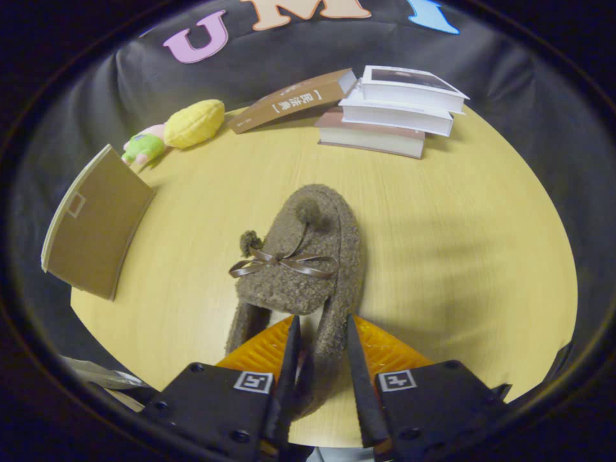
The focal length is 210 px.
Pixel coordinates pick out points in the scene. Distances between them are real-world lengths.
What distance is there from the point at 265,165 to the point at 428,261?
0.944ft

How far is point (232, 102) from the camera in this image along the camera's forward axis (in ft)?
2.010

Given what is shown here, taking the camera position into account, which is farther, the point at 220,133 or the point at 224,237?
the point at 220,133

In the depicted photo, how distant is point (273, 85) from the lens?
0.545m

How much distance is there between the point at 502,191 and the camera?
0.697 feet

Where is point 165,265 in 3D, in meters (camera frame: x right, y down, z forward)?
(-0.227, 0.058, 0.273)

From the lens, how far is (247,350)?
0.097 meters

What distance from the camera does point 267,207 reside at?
28.2cm

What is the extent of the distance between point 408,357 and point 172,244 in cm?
34.5

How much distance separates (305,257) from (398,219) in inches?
5.26

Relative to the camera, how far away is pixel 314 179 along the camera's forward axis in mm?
290

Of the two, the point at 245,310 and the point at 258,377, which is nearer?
the point at 258,377

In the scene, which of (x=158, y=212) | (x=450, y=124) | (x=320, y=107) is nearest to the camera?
(x=450, y=124)

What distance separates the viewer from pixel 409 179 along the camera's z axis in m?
0.255

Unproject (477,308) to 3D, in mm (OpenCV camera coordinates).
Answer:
(174, 91, 152)

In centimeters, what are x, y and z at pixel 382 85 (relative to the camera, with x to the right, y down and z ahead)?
(10.1, -24.9, 22.4)

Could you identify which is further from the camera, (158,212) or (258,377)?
(158,212)

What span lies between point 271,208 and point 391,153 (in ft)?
0.684

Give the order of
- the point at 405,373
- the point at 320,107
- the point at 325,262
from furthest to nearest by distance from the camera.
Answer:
the point at 320,107 > the point at 325,262 > the point at 405,373

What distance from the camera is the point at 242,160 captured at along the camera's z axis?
0.352 meters

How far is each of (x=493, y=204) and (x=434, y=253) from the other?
14.1cm

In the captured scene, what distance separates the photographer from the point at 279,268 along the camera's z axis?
0.148 meters

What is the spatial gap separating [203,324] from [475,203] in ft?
1.287
